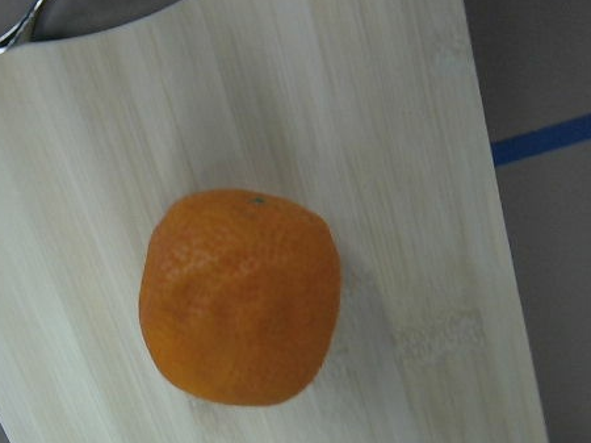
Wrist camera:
width of the orange in scene: 2.6 inches
